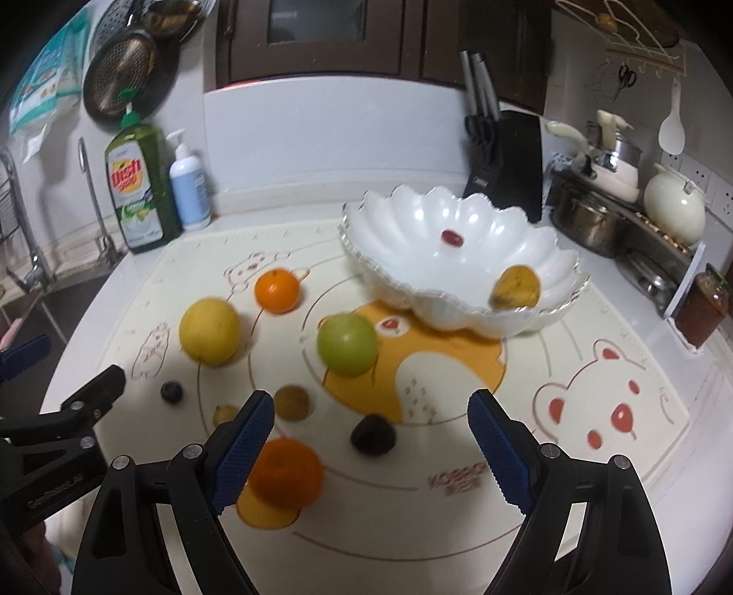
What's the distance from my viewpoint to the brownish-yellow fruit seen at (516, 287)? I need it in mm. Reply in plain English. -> It's roughly 257 mm from the lens.
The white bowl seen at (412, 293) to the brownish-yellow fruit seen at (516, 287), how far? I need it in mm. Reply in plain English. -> Approximately 127 mm.
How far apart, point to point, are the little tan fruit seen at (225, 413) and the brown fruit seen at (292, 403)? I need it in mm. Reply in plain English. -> It comes to 49 mm.
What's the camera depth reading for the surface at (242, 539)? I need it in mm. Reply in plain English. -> Close to 119 mm.
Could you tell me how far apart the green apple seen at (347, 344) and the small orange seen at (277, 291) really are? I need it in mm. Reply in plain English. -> About 97 mm.
